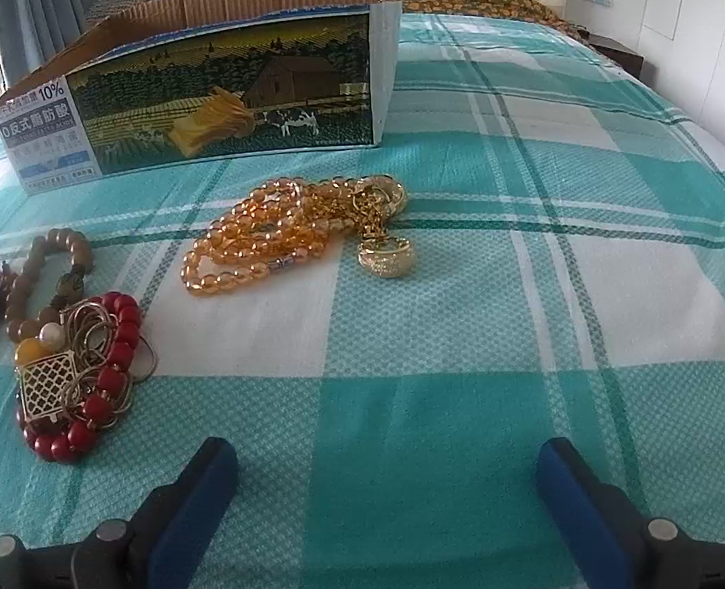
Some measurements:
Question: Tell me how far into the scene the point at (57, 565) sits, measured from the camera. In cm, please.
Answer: It's 5.3 cm away.

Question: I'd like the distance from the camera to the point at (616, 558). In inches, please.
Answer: Approximately 2.2 in.

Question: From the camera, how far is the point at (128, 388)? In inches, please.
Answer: The point at (128, 388) sits about 5.2 in away.

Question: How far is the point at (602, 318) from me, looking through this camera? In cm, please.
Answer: 14.6 cm, roughly.

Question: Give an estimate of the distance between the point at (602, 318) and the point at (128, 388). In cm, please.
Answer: Around 17.7 cm, point to point.

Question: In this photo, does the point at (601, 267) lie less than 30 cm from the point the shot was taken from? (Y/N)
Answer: Y.

